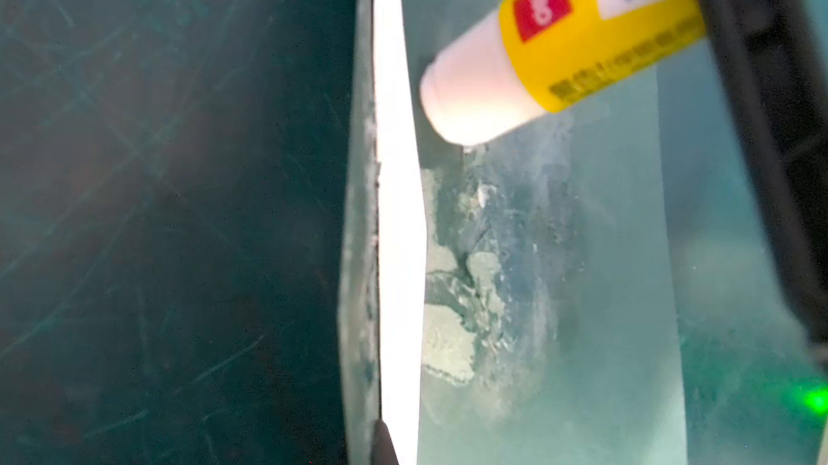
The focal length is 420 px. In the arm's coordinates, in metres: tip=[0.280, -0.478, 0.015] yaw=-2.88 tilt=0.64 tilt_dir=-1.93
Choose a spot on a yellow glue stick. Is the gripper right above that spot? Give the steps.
Yellow glue stick: at (583, 32)
Where the gripper would land: (366, 421)
Gap right in the picture ~ 0.024 m
Gap up in the picture ~ 0.072 m
Picture right, in the arm's axes = (cos(yaw), sin(yaw)) = (cos(-2.88), sin(-2.88)) = (-0.966, -0.259)
Picture up, in the arm's axes = (-sin(yaw), cos(yaw)) = (0.259, -0.966)
Move = gap right * picture right + gap up * picture up = 0.024 * (-0.966, -0.259) + 0.072 * (0.259, -0.966) = (-0.005, -0.076) m
New position = tip + move = (0.280, -0.478) + (-0.005, -0.076) = (0.275, -0.554) m
Distance to move = sqrt((-0.005)**2 + (-0.076)**2) = 0.076 m
Lined up (within 0.02 m)? 0.076 >= 0.02, so no
